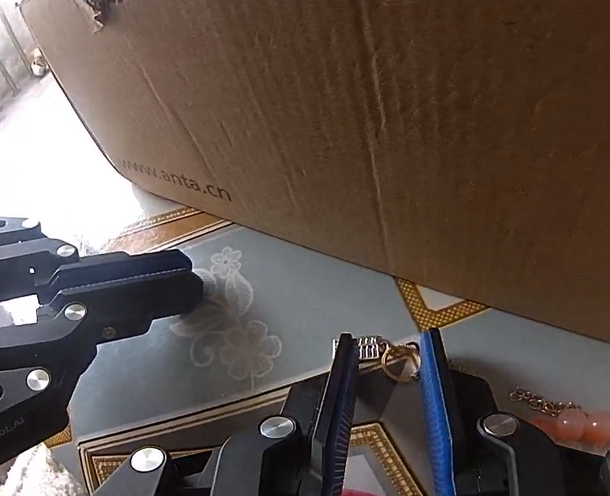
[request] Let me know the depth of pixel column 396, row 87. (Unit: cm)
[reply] The camera is 7.4 centimetres from pixel column 396, row 87.
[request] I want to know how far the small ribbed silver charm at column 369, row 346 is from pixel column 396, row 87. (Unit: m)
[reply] roughly 0.089 metres
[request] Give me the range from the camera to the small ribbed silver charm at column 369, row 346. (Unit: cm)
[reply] The depth is 13.6 centimetres.
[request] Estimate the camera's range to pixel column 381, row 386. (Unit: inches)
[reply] Approximately 5.1 inches.
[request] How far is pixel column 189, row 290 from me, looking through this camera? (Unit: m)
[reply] It's roughly 0.156 metres from the lens.
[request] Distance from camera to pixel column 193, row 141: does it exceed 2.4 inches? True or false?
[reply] true
